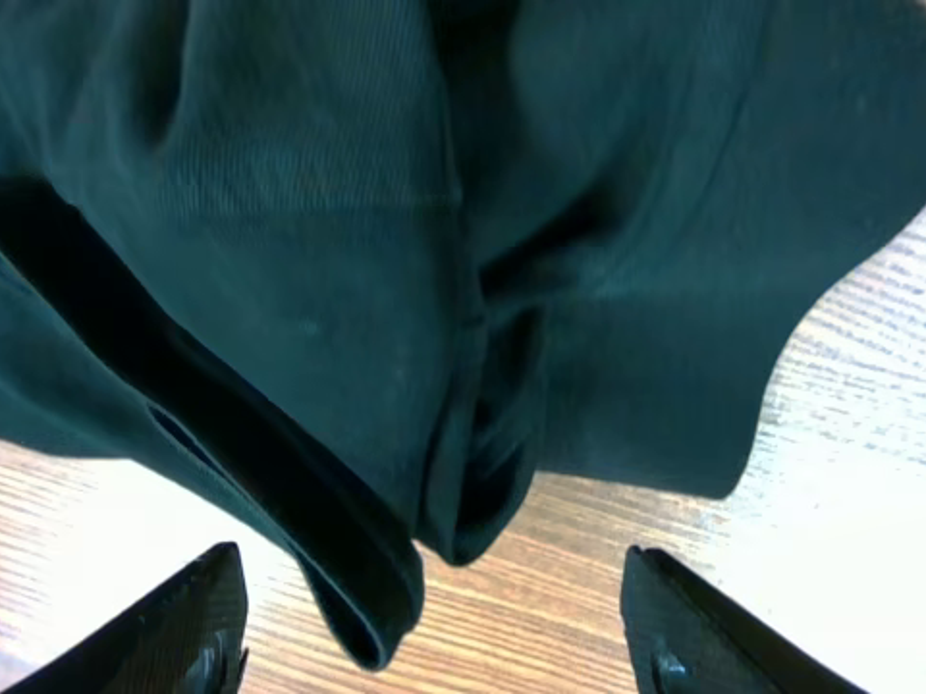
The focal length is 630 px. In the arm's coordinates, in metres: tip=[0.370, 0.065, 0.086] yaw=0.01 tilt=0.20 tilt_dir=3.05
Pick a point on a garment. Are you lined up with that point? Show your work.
Garment: at (352, 186)
Where the gripper would land: (505, 371)
Offset right in the picture ≈ -0.022 m
Offset up in the picture ≈ 0.052 m
Picture right, in the arm's axes = (cos(yaw), sin(yaw)) = (cos(0.01), sin(0.01)) = (1.000, 0.010)
Picture up, in the arm's axes = (-sin(yaw), cos(yaw)) = (-0.010, 1.000)
Move = offset right * picture right + offset up * picture up = -0.022 * (1.000, 0.010) + 0.052 * (-0.010, 1.000) = (-0.023, 0.052) m
New position = tip + move = (0.370, 0.065) + (-0.023, 0.052) = (0.347, 0.117) m
Distance to move = sqrt((-0.023)^2 + 0.052^2) = 0.057 m
Lined up (within 0.02 m)? 0.057 >= 0.02, so no
